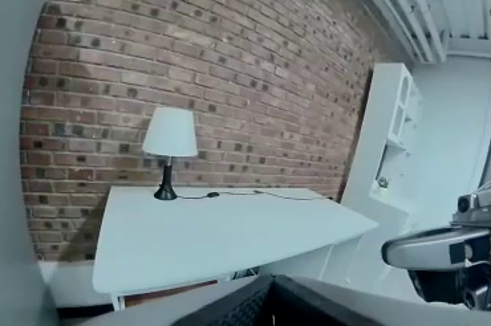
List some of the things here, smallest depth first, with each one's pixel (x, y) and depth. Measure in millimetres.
white table lamp: [170, 133]; 679 mm
white shelf unit: [380, 184]; 1824 mm

